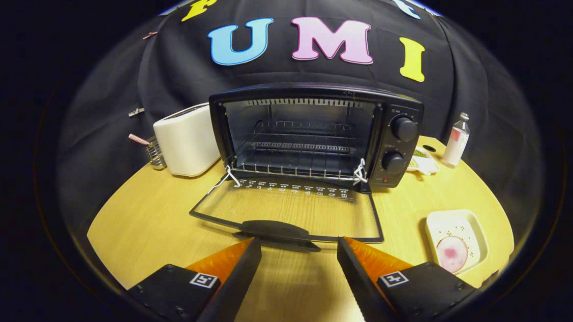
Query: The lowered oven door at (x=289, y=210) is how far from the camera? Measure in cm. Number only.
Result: 25.0
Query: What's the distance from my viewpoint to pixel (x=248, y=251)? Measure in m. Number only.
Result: 0.110
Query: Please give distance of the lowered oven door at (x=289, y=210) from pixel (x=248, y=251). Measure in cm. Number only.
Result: 14.5
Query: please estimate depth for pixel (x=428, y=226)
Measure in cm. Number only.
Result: 16.8
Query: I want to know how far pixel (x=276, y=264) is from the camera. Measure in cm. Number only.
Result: 16.4
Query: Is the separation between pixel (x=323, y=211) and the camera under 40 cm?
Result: yes
